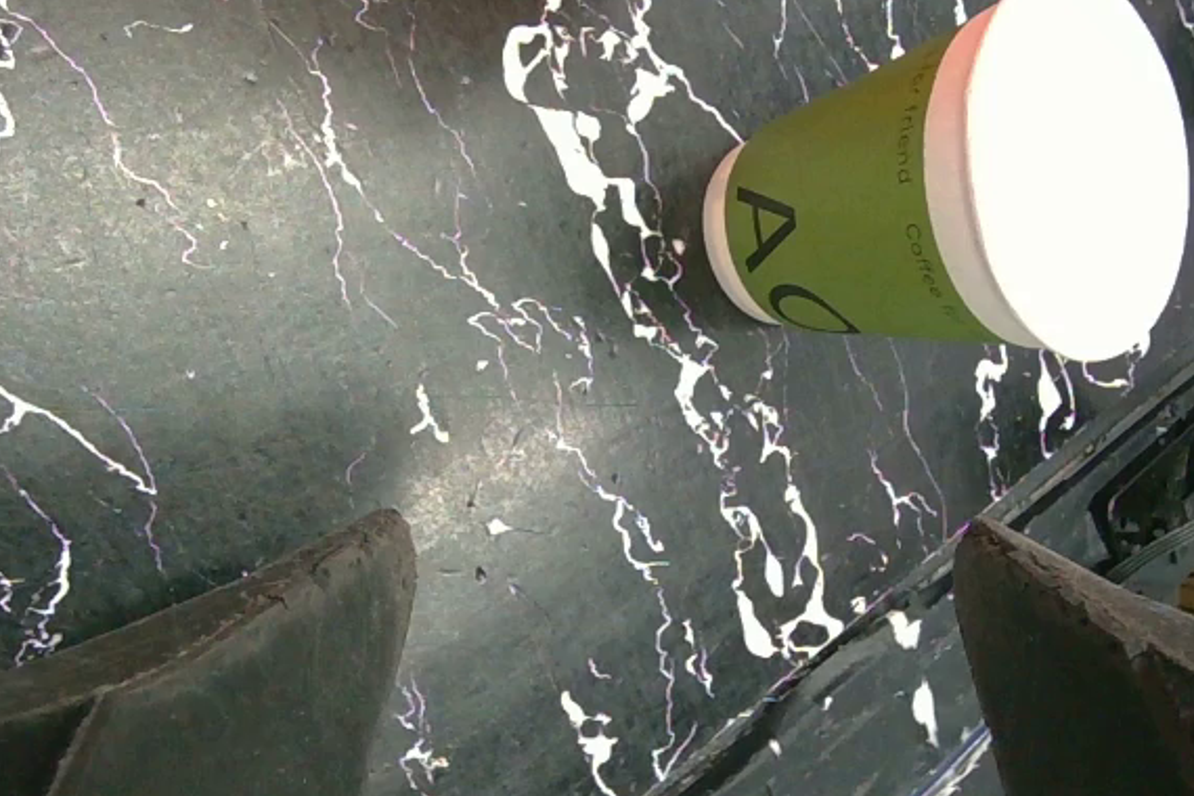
Would cropping away the right half of the photo leave the cup in it?
No.
If the white lid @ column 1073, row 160 were dragged vertically to the bottom of the photo, would the bottom-left quarter contain it?
No.
To tow the white lid toward the nearer side edge of the picture, do you pull it left?
No.
Hooking the cup and towing it leftward across the picture would take it which way, away from the centre or toward the centre?
Toward the centre.
